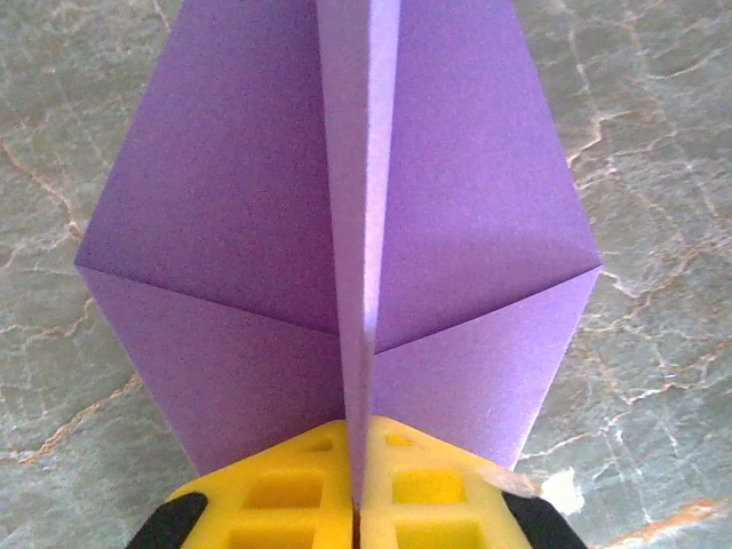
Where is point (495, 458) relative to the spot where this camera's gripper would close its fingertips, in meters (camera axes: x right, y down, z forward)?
(0.029, 0.006, 0.006)

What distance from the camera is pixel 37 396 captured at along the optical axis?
0.311 ft

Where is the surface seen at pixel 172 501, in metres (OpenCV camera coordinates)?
(-0.027, 0.032, 0.063)

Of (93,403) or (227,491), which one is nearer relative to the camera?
(227,491)

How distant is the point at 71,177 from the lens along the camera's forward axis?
9.3 centimetres

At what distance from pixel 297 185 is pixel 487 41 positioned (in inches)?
1.97

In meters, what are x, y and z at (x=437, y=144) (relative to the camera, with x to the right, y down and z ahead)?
(0.016, -0.026, 0.091)

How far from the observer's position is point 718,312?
0.107 metres

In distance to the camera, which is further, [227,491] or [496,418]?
[496,418]

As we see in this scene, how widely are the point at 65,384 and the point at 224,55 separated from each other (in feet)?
0.253

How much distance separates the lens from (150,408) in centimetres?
9.7

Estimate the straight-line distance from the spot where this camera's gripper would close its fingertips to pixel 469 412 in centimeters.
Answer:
2.3

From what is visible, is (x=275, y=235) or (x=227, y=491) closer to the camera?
(x=227, y=491)

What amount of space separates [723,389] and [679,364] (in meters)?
0.013

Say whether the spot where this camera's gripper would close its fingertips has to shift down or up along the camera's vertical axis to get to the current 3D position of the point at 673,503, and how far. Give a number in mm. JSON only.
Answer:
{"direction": "down", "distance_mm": 21}

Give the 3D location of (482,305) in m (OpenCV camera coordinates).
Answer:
(0.025, 0.006, 0.093)

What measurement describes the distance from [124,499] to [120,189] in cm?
6.7

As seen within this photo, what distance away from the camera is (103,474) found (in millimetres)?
97

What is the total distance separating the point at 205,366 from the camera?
0.300 feet

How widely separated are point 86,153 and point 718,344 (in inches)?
5.91

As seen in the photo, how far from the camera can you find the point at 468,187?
92 millimetres

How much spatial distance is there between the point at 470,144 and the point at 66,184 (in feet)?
0.276

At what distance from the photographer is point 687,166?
4.10 inches

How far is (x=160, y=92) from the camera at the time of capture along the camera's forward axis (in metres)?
0.092

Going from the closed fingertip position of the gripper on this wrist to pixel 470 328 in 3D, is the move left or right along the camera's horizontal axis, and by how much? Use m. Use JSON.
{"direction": "right", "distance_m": 0.022}
